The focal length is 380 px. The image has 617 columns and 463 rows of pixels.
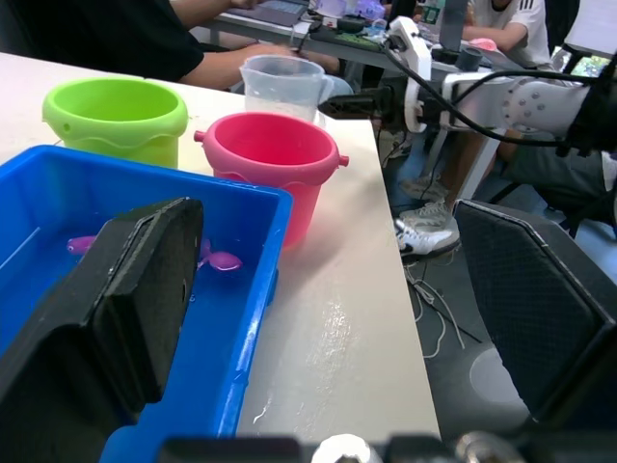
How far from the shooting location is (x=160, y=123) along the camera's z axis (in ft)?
1.012

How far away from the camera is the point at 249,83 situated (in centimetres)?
43.1

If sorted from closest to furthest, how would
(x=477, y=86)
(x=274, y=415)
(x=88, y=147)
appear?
(x=274, y=415), (x=88, y=147), (x=477, y=86)

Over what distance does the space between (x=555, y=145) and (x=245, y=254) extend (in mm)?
316

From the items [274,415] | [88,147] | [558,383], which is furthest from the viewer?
[88,147]

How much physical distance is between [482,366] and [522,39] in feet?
5.171

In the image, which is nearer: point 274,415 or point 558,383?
point 558,383

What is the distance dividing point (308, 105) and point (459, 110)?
161 mm

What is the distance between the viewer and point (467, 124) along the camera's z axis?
0.384 metres

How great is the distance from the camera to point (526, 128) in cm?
39.4

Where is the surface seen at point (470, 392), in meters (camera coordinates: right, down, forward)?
(0.136, 0.135, 0.313)

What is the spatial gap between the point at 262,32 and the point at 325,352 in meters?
1.028

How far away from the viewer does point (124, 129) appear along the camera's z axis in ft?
0.958

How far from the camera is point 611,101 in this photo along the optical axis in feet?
1.060

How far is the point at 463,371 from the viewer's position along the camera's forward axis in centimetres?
33.9

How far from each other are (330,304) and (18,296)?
0.217 metres

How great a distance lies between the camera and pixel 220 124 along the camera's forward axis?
0.325m

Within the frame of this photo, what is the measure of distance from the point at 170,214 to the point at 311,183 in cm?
22.3

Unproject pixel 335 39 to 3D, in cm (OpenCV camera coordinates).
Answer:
(7.4, -51.9, 102.7)

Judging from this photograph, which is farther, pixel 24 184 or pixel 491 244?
pixel 24 184

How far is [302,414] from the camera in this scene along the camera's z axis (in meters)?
0.229

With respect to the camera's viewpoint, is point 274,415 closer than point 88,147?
Yes

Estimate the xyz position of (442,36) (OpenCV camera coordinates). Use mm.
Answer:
(397, -573, 1112)
